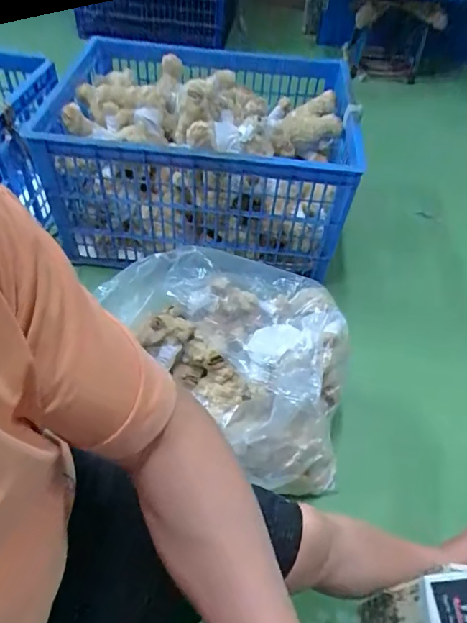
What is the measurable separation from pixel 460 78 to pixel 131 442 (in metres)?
1.924

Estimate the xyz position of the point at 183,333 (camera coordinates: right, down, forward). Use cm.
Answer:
(-11.0, 4.8, 98.1)

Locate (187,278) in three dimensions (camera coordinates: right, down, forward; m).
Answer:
(-0.093, -0.068, 0.905)

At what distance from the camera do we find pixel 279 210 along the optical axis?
1.171 meters

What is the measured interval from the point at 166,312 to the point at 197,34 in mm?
1488

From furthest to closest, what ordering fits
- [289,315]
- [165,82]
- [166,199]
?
1. [165,82]
2. [166,199]
3. [289,315]

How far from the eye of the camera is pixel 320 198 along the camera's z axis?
1.183 m

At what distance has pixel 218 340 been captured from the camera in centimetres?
93.9

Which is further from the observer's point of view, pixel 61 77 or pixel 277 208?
pixel 61 77

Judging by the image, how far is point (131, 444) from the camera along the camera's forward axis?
34.6 centimetres

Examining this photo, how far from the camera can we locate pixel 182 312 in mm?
1013

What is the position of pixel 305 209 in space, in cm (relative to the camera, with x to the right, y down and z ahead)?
(18.5, -26.1, 114.4)

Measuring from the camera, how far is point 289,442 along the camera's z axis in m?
0.903

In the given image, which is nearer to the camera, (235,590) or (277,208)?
(235,590)

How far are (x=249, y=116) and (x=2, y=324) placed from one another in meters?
1.044

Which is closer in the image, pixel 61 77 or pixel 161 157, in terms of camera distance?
pixel 161 157

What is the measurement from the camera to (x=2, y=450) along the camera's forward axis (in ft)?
0.781

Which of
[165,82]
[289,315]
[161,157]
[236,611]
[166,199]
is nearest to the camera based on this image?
[236,611]

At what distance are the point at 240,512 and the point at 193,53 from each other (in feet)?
4.433

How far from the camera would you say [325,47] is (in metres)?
2.084

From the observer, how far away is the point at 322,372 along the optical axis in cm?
82.9

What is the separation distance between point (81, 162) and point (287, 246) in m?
0.589

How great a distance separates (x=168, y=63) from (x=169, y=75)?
36 mm
